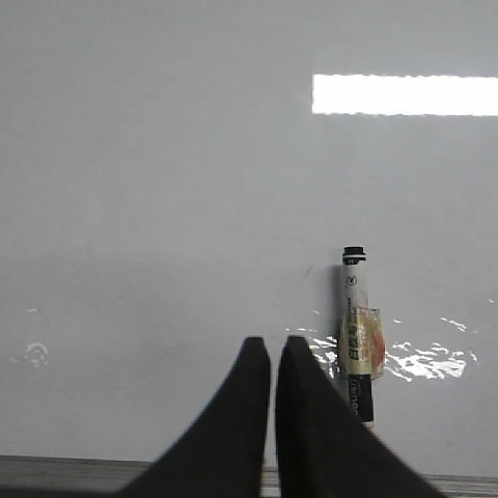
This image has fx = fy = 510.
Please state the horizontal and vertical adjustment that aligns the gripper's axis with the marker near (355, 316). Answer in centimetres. Right: 5.2 cm / down: 9.3 cm.
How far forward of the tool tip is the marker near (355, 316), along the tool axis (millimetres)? Around 183 mm.
